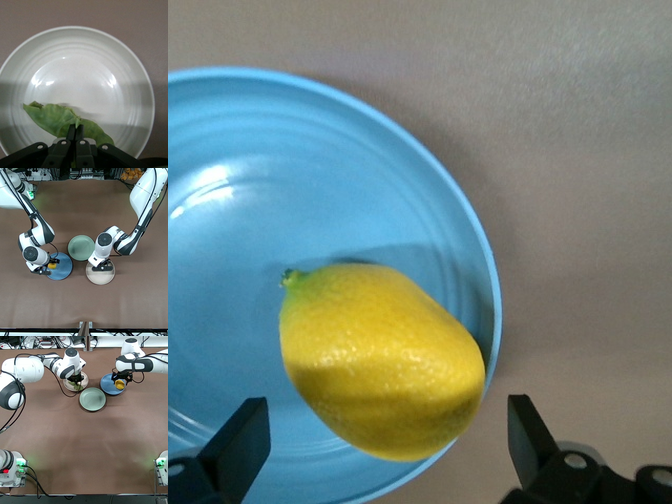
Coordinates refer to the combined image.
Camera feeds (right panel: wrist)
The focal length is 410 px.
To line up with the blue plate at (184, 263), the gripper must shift left.
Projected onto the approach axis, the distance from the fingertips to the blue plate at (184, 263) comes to 18 mm.
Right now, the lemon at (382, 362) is 43 mm from the gripper tips.
